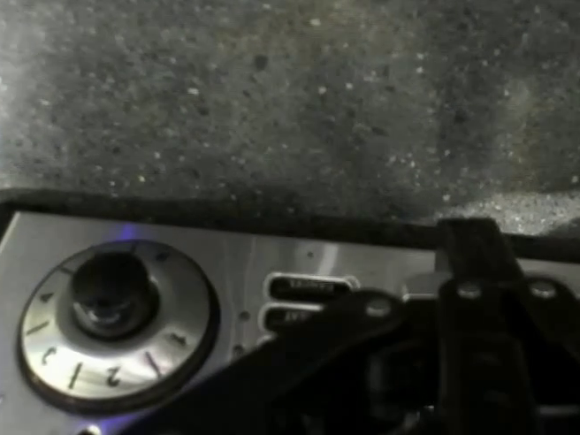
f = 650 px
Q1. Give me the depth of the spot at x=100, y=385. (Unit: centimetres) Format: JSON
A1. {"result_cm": 16.2}

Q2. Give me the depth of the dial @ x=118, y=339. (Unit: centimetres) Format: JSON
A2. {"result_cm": 16.6}

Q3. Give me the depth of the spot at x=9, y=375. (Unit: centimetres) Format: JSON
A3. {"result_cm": 17.0}

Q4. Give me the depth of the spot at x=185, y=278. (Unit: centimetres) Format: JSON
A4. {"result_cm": 18.1}

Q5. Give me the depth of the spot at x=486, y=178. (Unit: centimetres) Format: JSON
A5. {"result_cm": 19.1}

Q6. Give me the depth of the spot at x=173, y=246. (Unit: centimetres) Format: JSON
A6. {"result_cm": 19.4}

